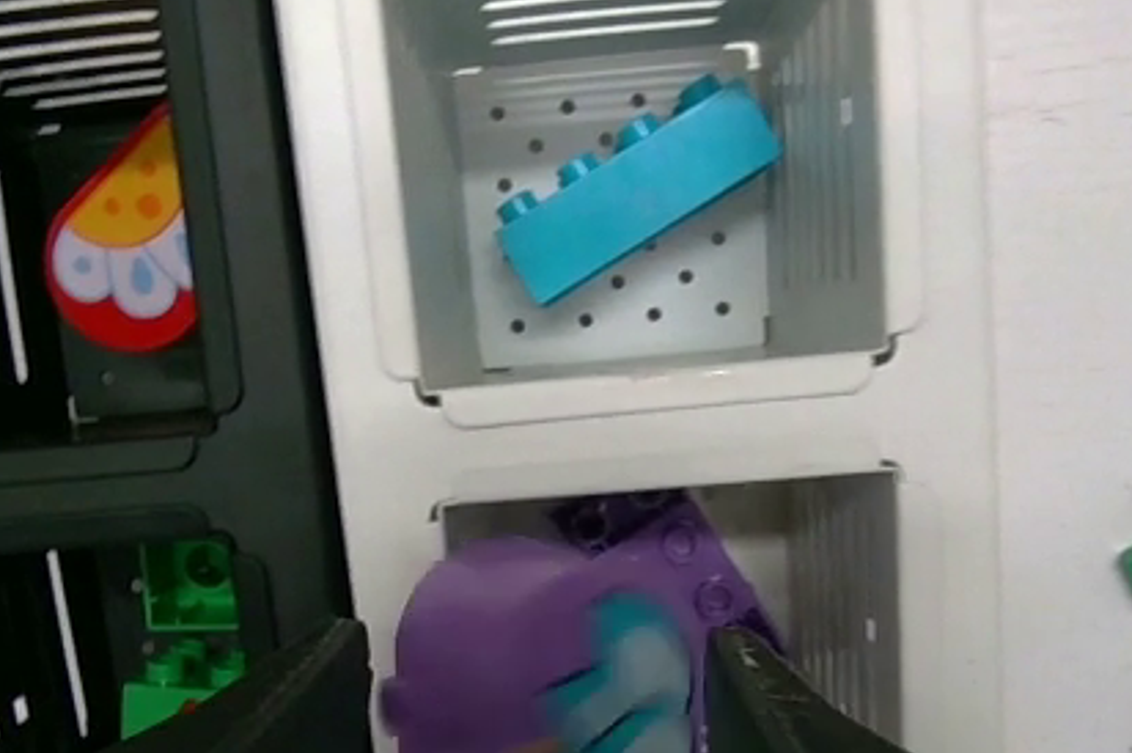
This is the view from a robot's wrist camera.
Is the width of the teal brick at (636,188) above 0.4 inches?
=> Yes
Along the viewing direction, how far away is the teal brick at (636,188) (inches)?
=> 9.4 inches
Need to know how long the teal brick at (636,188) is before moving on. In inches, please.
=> 2.5 inches
